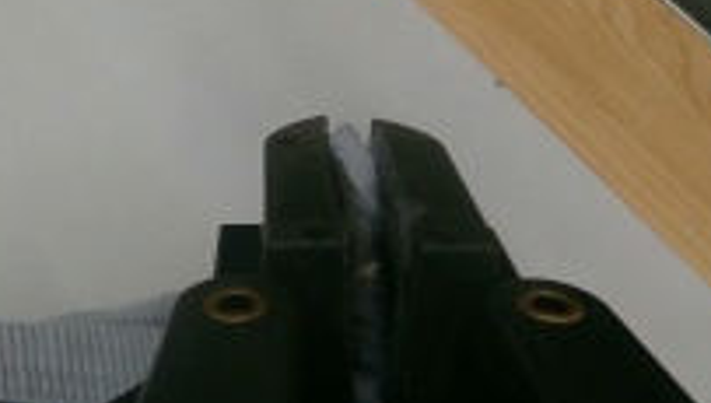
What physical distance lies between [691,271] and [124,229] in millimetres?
169

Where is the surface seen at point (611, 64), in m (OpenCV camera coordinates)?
(0.095, -0.052, 0.295)

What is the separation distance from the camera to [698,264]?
265mm

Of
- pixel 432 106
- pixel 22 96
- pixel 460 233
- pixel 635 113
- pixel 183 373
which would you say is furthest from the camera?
pixel 635 113

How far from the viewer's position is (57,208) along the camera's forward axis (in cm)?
21.4

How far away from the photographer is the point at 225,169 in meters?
0.229

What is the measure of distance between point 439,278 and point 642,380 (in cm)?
2.3

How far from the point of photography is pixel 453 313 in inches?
3.27

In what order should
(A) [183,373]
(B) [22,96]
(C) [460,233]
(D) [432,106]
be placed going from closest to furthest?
(A) [183,373]
(C) [460,233]
(B) [22,96]
(D) [432,106]

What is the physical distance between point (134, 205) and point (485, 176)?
0.107 metres

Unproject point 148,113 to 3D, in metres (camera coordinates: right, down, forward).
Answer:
(-0.065, -0.027, 0.232)

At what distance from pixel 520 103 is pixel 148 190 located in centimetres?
12.3

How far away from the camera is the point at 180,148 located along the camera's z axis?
229 mm

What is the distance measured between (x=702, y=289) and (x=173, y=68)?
175 mm

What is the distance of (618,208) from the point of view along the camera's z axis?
24.6cm

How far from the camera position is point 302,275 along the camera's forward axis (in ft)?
0.269

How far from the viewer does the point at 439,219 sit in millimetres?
88

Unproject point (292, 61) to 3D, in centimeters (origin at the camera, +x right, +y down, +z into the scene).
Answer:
(-2.1, -4.6, 24.9)

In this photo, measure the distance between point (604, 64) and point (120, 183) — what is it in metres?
0.184

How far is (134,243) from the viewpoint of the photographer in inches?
8.42

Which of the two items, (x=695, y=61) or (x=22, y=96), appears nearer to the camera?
(x=22, y=96)

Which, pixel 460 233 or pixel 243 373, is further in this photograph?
pixel 460 233
